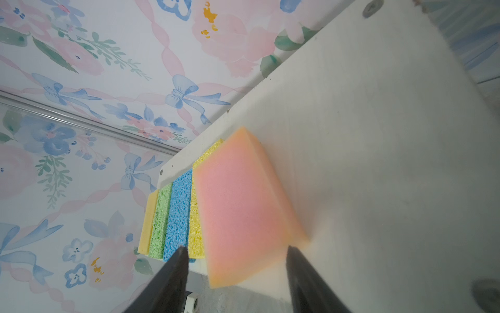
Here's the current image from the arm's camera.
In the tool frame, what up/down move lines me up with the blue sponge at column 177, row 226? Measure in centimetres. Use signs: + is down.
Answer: 11.2
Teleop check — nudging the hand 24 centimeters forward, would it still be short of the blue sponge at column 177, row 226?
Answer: no
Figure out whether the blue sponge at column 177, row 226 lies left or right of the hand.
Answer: left
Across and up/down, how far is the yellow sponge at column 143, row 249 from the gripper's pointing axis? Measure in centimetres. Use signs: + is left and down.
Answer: (17.7, 21.4)
